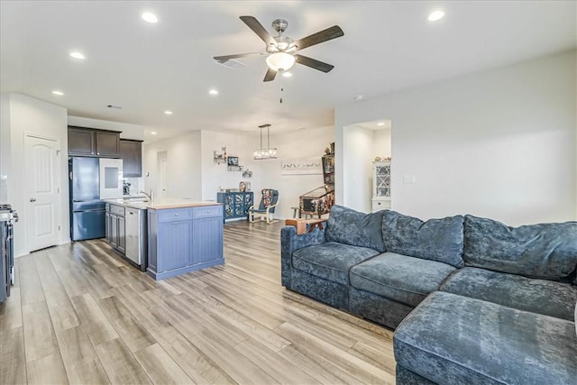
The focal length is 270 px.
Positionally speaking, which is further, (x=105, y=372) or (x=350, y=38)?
(x=350, y=38)

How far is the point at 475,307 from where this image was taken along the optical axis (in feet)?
5.24

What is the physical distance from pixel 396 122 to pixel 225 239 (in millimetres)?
4112

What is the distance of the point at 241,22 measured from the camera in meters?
2.62

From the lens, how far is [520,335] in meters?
1.31

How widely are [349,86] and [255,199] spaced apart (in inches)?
232

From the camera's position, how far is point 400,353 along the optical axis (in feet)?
4.64

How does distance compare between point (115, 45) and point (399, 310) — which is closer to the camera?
point (399, 310)

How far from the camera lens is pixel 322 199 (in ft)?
22.5

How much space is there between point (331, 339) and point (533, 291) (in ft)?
4.78

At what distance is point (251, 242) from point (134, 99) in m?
3.46

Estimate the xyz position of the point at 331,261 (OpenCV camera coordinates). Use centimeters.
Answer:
(42, 67, 266)

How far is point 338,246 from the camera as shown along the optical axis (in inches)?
119

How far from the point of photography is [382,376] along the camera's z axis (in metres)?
1.76

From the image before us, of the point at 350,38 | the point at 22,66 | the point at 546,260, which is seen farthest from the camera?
the point at 22,66

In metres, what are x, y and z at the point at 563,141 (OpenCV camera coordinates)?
(3.45, -0.64, 3.40)

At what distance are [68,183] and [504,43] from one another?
300 inches

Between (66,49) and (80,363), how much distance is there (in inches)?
127

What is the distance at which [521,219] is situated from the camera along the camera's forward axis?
3.72m

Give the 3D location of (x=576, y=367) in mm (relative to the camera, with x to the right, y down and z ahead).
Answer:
(1168, 709, 1101)

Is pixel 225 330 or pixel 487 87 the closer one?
pixel 225 330

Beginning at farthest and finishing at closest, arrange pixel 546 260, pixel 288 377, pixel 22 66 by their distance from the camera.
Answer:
pixel 22 66, pixel 546 260, pixel 288 377

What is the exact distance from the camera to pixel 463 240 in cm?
250
